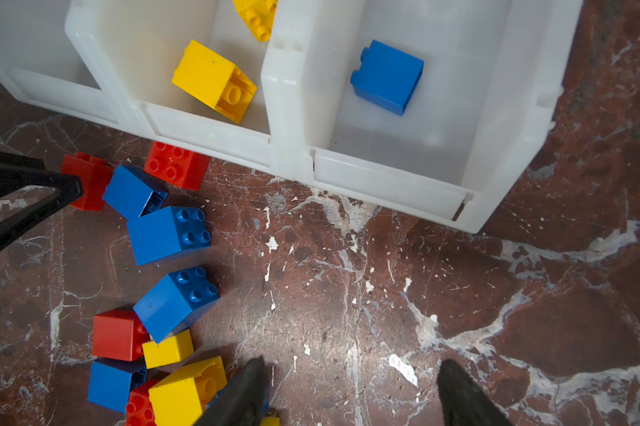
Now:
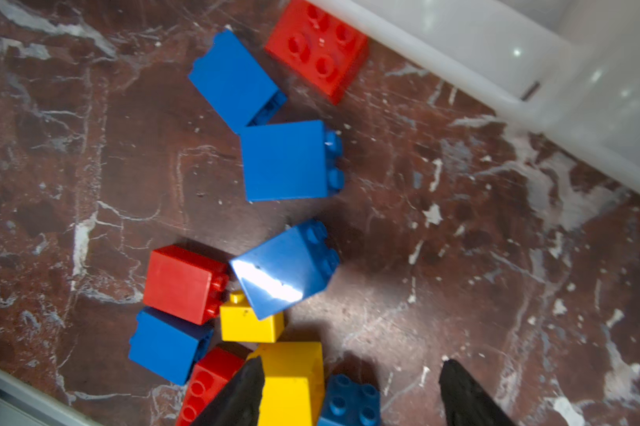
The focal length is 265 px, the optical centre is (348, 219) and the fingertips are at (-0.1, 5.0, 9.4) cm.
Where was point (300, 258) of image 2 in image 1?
[175, 295]
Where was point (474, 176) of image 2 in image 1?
[290, 211]
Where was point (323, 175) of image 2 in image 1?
[177, 237]
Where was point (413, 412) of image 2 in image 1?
[294, 394]
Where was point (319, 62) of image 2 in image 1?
[168, 171]
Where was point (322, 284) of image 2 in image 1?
[192, 309]
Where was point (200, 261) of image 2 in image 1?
[124, 314]
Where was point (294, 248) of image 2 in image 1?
[169, 289]
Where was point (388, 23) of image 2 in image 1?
[192, 145]
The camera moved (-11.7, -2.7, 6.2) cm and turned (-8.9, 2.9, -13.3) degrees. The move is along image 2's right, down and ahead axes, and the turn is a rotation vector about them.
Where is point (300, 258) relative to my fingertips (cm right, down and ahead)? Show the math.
In image 1: (175, 295)
Lens distortion: small
With the camera's turn undone = (175, 295) rotated by (8.9, -2.9, 13.3) degrees = (151, 211)
Parallax in x = 151 - 300 = -149 px
Pixels from centre = 151 - 348 = -197 px
Depth = (focal length × move right - pixels from centre × move ahead) / parallax = (265 × (-11.7) - (-197) × 6.2) / (-149) = (-3100.5 - (-1221.4)) / (-149) = -1879.1 / (-149) = 12.6 cm
Right of the camera = (x - centre x) × depth / focal length = (300 - 348) × 12.6 / 265 = -2.3 cm
Down from the camera = (y - centre y) × depth / focal length = (258 - 219) × 12.6 / 265 = 1.9 cm
From the fingertips = (right, down, depth) - fingertips = (-2.3, 1.9, 12.6) - (-0.1, 5.0, 9.4) = (-2.2, -3.1, 3.2) cm
Between the fingers? no
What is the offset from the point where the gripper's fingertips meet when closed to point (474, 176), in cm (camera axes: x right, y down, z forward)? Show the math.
In image 1: (290, 211)
Lens distortion: small
With the camera's turn undone = (290, 211) rotated by (8.9, -2.9, 13.3) degrees = (283, 154)
Parallax in x = 283 - 474 = -191 px
Pixels from centre = 283 - 348 = -65 px
Depth = (focal length × move right - pixels from centre × move ahead) / parallax = (265 × (-11.7) - (-65) × 6.2) / (-191) = (-3100.5 - (-403)) / (-191) = -2697.5 / (-191) = 14.1 cm
Right of the camera = (x - centre x) × depth / focal length = (474 - 348) × 14.1 / 265 = 6.7 cm
Down from the camera = (y - centre y) × depth / focal length = (176 - 219) × 14.1 / 265 = -2.3 cm
From the fingertips = (right, down, depth) - fingertips = (6.7, -2.3, 14.1) - (-0.1, 5.0, 9.4) = (6.8, -7.3, 4.7) cm
Between the fingers? no
